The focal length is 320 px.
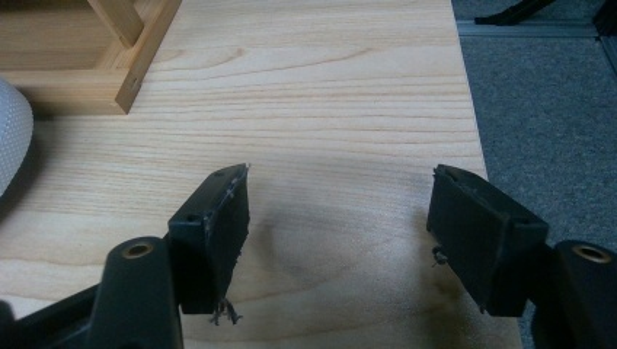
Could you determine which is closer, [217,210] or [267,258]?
[217,210]

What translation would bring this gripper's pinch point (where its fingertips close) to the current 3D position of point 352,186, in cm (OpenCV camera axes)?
(0.8, -0.2, 0.6)

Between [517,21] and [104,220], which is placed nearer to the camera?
[104,220]

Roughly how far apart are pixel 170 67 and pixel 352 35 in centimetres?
9.5

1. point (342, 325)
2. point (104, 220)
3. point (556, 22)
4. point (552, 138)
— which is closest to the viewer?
point (342, 325)

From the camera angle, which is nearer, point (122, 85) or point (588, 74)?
point (122, 85)

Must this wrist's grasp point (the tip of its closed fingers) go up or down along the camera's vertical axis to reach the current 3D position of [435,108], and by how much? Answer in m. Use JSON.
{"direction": "up", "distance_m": 0.034}

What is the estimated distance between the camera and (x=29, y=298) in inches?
4.24

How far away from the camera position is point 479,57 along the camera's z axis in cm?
100.3

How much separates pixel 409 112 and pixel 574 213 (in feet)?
2.746

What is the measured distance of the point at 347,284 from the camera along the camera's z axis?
10.1 cm

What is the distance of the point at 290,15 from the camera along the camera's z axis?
0.575 ft

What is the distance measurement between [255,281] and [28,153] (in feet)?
0.405

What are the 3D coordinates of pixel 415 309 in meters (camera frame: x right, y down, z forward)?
(0.033, 0.041, 0.095)

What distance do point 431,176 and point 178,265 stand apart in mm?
91

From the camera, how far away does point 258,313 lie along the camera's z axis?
99 millimetres

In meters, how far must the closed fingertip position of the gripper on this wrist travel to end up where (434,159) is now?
0.042

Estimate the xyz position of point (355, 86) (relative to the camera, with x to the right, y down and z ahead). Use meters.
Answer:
(0.022, -0.040, 0.143)

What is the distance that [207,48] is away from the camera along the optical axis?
16.7cm

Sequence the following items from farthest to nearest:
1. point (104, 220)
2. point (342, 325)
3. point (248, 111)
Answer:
point (248, 111)
point (104, 220)
point (342, 325)

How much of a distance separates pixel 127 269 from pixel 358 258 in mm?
69

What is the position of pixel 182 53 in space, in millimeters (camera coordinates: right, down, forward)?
(-66, -64, 167)

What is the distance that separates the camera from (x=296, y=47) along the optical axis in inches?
6.33

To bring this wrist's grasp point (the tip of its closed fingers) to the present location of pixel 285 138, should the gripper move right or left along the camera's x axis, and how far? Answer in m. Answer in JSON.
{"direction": "left", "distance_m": 0.018}

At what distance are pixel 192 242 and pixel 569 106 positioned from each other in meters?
1.127

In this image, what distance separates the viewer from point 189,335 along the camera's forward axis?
0.313ft

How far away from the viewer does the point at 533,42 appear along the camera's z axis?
1010 millimetres
